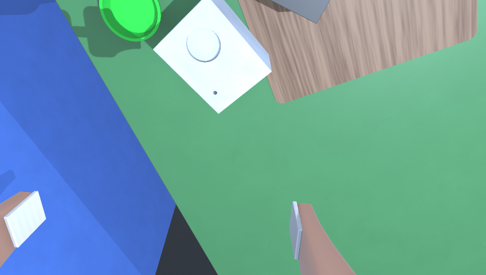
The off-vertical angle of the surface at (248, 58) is 90°.
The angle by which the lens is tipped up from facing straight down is 32°.
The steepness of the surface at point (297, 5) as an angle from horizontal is 0°.
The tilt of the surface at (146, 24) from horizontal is 0°.
